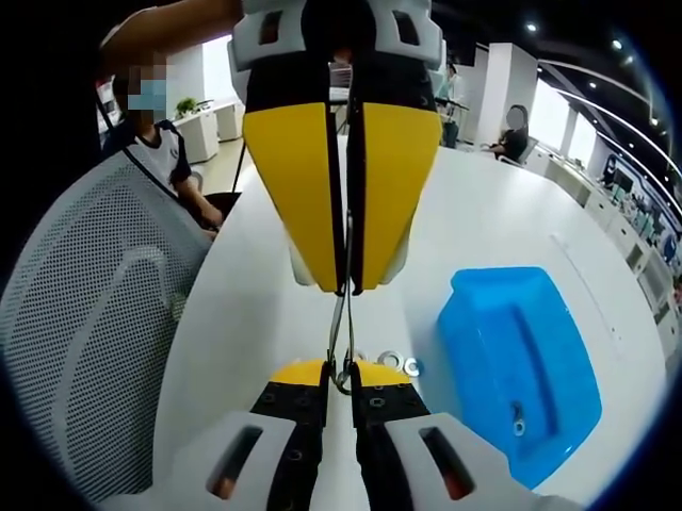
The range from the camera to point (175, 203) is 8in.
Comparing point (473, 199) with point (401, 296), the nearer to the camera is point (401, 296).
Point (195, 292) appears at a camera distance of 7in.
